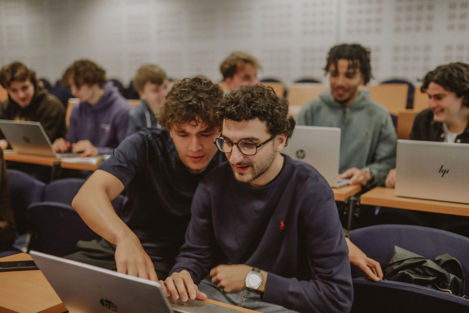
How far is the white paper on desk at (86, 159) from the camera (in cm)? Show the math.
Opposite edges: (60, 160), (109, 157)
Real span: about 35.3 cm
Span in pixels = sqrt((109 - 60)^2 + (160 - 157)^2) = 49 px
Focal length: about 360 px
Depth = focal length * real span / span in pixels = 360 * 35.3 / 49 = 259.3 cm
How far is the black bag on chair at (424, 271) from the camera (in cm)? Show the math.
Opposite edges: (389, 263), (464, 279)
Real span: about 25.5 cm
Span in pixels = sqrt((464 - 389)^2 + (279 - 263)^2) = 77 px
Depth = focal length * real span / span in pixels = 360 * 25.5 / 77 = 119.2 cm
